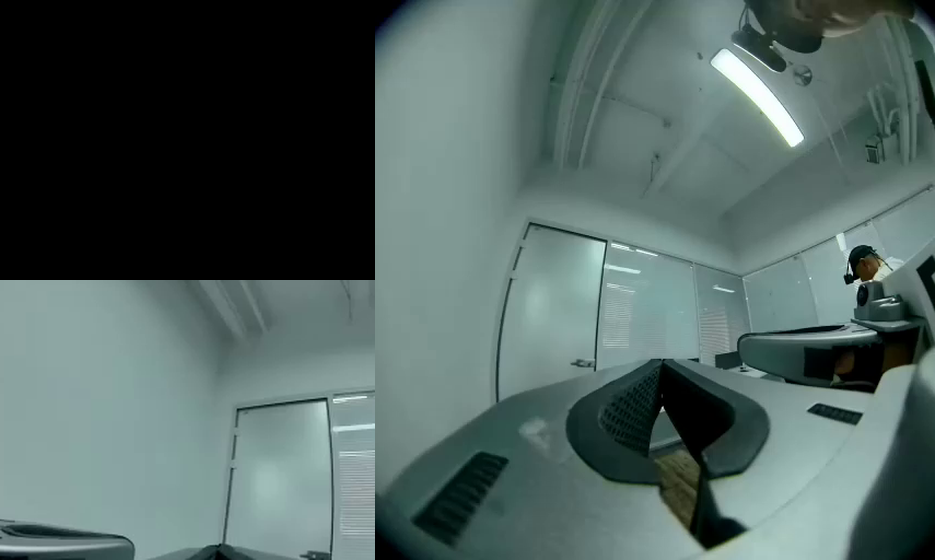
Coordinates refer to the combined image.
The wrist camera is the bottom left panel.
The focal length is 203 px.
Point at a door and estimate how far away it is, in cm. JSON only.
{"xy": [282, 480], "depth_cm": 167.6}
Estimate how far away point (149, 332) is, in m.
1.482
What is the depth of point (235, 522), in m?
1.732
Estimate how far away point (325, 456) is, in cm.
157.3
